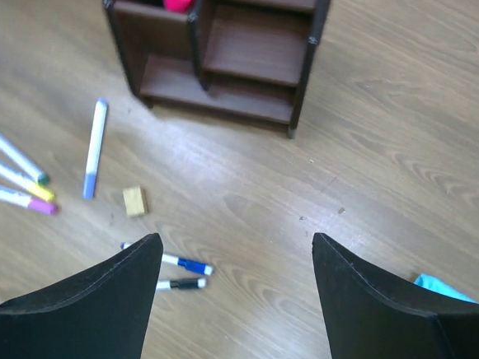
the teal cloth at pixel (424, 280) forward separation from the jaw tips along the approach axis - 7.0 cm
the teal cloth at pixel (424, 280) left/right of gripper - right
